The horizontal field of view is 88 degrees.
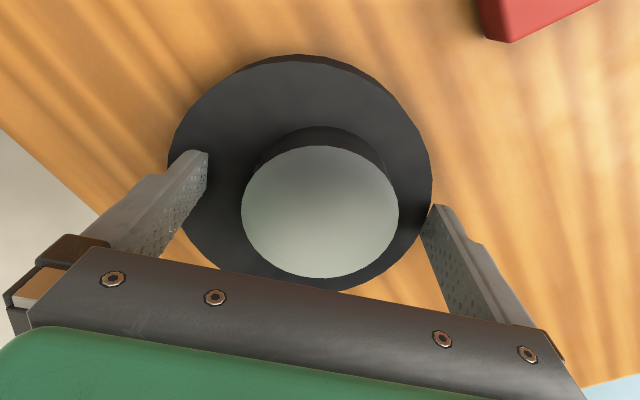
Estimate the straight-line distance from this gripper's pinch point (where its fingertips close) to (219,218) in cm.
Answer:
5.7

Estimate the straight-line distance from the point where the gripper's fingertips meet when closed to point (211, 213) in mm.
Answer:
60

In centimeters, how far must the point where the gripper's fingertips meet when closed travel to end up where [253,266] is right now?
6.5

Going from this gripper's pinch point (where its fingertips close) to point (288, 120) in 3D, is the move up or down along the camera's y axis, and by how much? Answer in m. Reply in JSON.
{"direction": "up", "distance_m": 0.034}

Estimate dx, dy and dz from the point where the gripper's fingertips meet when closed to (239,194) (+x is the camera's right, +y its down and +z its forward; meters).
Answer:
(-0.042, -0.001, 0.007)

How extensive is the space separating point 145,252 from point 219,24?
0.111 meters

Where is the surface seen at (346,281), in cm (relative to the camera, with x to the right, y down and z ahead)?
(1.6, 4.9, 20.0)

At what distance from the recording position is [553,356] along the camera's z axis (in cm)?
7.7

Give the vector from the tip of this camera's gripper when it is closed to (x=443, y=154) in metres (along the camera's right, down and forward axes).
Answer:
(0.069, -0.023, 0.019)

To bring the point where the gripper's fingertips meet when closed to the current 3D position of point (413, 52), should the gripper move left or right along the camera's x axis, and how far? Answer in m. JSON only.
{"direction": "right", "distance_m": 0.045}

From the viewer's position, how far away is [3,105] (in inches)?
6.94

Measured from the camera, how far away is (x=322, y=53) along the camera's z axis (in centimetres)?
16.0

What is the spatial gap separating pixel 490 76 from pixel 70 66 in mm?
209

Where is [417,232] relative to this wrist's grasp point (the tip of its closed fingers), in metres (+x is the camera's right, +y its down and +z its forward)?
(0.053, 0.020, 0.016)

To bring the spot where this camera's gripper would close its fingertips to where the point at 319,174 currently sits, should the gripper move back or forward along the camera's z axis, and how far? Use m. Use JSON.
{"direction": "back", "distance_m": 0.028}

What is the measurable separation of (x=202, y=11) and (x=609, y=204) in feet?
0.812

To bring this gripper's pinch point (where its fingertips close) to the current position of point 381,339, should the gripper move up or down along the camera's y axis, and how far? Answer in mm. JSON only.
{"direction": "down", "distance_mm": 32}

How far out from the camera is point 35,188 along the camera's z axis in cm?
74.8

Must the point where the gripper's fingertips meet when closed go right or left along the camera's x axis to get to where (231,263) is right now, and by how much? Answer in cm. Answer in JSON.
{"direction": "left", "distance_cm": 5.2}

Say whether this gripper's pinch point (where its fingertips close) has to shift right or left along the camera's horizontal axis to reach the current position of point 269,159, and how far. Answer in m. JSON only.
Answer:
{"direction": "left", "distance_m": 0.021}
